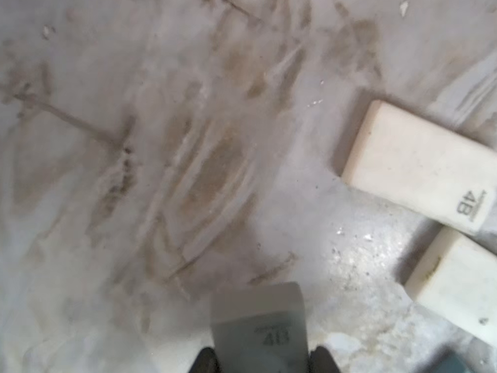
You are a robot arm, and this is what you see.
Input: Could you tell me how long the white eraser at (412, 164) is in the real world? Use metres.
Output: 0.044
